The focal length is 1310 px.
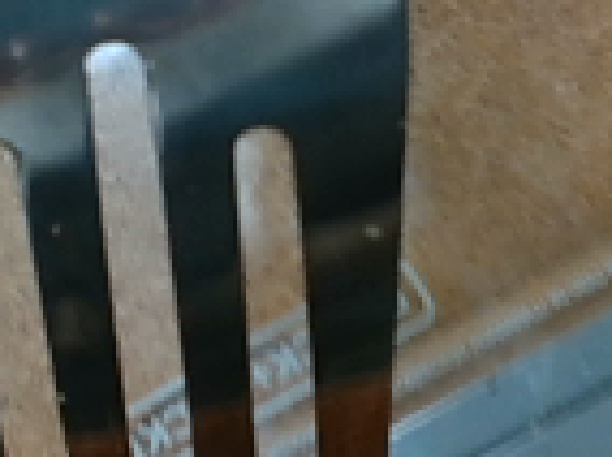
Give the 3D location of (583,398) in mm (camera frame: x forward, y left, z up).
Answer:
(188, -39, -24)

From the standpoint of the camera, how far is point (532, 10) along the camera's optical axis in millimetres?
237

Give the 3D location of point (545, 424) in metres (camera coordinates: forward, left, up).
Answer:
(0.190, -0.034, -0.028)

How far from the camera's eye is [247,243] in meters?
0.254

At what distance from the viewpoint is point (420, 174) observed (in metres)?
0.248

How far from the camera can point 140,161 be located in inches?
9.81

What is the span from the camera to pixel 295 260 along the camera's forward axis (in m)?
0.254

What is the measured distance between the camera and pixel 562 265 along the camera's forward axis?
253mm

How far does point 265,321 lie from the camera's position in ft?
0.766

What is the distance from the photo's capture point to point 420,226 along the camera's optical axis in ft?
0.826

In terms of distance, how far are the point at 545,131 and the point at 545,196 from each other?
0.042 ft

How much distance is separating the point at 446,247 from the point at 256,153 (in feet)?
0.134

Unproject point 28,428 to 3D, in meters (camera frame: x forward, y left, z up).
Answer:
(0.269, 0.056, -0.040)

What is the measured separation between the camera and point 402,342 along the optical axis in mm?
191

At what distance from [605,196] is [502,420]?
2.86 inches
